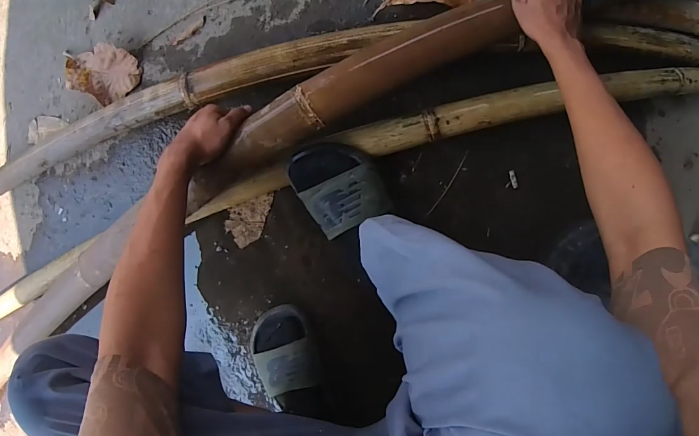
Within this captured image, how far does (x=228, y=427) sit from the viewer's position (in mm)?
412

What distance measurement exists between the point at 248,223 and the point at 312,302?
0.17 metres

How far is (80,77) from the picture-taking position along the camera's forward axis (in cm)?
61.5

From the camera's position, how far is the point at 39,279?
62.5 cm

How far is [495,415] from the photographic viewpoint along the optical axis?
12.9 cm

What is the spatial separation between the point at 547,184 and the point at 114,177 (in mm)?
798

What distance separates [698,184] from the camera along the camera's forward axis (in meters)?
0.65

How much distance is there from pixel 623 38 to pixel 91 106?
102.7 centimetres

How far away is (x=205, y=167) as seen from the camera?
0.51 metres

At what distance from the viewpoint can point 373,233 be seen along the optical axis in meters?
0.34

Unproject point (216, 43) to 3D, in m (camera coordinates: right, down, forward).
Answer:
(-0.239, -0.324, 0.636)

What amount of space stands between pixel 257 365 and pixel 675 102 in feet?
3.38

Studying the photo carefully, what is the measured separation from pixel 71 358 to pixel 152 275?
0.13 m

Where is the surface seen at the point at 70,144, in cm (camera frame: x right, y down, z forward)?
(-52.3, -16.2, 59.4)

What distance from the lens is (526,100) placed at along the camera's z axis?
0.58 meters

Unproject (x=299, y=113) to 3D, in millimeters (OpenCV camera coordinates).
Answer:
(-66, -140, 505)

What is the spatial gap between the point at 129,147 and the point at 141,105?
0.11m

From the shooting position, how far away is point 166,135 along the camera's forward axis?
2.113 feet

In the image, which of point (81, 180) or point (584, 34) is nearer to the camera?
point (584, 34)
